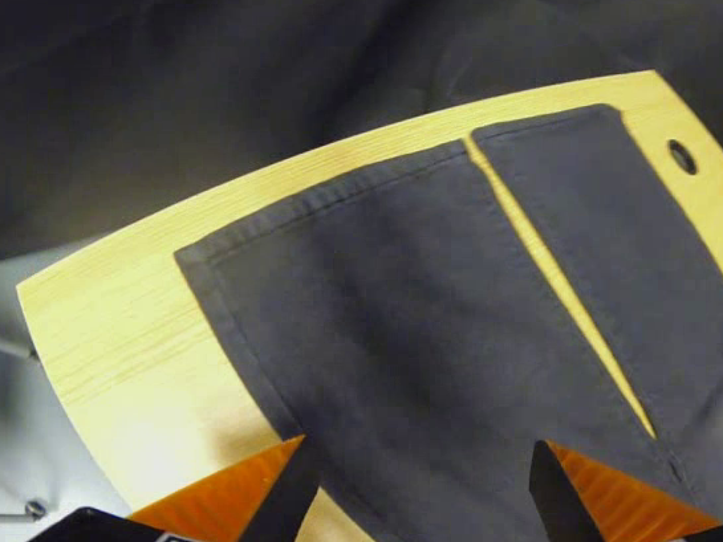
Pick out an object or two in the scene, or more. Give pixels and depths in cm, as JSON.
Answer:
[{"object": "cuffs", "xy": [403, 176], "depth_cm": 28.9}]

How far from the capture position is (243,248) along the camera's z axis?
25.1cm

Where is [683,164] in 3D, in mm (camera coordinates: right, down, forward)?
(384, -153, 391)

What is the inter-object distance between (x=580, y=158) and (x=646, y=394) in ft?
0.802

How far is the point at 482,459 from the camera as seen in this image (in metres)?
0.232

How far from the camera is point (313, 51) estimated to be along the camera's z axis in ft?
2.064

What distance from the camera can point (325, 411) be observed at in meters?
0.228

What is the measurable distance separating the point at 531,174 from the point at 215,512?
32.9 cm

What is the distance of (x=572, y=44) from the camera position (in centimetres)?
59.4

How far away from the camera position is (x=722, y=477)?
0.249 metres

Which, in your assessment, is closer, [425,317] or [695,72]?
[425,317]

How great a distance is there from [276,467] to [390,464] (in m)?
0.123

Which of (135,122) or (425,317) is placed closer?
(425,317)

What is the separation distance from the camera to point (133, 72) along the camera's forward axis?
51.1cm

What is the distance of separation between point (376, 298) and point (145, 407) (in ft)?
0.517

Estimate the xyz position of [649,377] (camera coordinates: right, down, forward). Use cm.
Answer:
(22.9, 9.8, 27.5)

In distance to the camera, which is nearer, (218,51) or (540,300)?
(540,300)

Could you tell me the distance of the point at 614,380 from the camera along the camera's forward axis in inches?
10.59
